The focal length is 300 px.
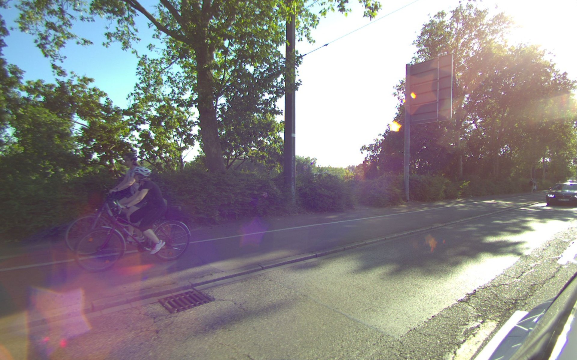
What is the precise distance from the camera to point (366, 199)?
15.8 meters

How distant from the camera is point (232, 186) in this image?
29.9 ft

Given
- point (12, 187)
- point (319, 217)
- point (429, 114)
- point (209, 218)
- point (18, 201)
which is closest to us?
point (18, 201)

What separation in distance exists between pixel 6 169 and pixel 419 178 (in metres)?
18.9

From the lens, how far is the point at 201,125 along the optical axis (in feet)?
31.4

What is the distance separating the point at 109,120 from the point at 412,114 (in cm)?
1583

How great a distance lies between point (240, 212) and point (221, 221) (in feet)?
2.86

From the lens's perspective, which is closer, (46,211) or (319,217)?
(46,211)

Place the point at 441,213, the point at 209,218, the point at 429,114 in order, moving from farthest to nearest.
the point at 429,114 > the point at 441,213 > the point at 209,218

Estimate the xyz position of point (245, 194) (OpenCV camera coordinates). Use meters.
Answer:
(-1.23, 0.54, 9.44)

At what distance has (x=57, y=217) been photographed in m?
6.31

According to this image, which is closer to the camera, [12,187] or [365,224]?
[12,187]

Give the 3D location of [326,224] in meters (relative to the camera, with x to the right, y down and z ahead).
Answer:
(1.23, 1.35, 8.70)

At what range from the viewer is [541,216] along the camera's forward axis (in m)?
11.9

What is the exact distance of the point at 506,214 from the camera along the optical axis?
40.7 ft

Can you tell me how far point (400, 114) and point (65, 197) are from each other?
26.9 m

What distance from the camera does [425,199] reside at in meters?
18.0

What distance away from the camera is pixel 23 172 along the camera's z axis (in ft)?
22.3

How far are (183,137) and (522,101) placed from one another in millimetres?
25049

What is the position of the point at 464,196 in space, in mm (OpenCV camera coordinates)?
(13291, 1397, 22102)

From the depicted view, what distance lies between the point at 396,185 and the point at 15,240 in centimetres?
1538

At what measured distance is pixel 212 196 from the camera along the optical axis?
28.6 ft

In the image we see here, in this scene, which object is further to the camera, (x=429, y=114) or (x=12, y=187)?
(x=429, y=114)
